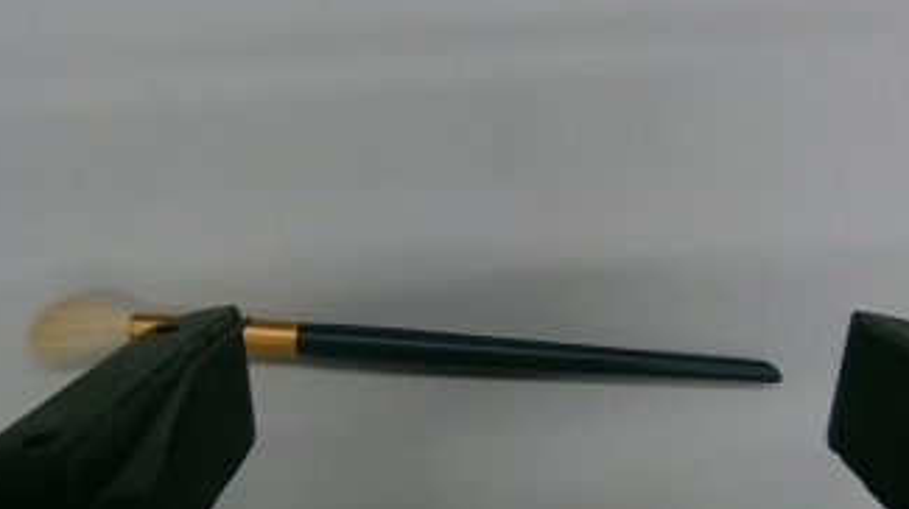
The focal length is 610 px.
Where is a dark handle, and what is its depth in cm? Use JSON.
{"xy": [359, 342], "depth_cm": 13.5}
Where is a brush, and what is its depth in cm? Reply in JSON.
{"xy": [82, 325], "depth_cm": 13.3}
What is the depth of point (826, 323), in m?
0.148
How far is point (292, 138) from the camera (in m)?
0.145
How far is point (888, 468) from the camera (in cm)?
8.3
